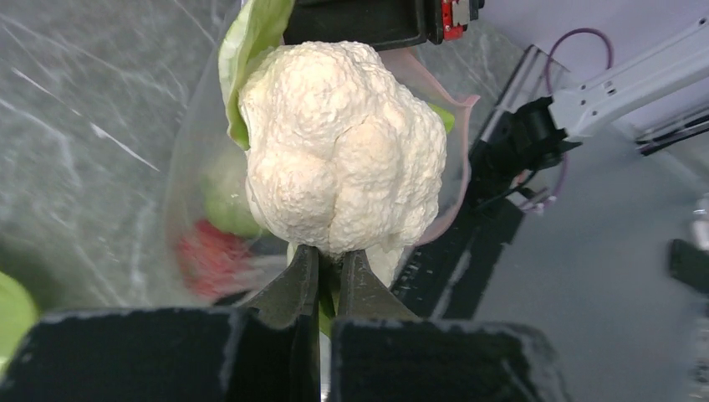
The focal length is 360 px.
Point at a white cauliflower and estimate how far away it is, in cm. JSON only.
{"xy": [348, 137], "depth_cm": 11.4}
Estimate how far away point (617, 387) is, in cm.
54.0
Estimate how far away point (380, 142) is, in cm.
11.5
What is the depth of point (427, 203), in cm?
14.5
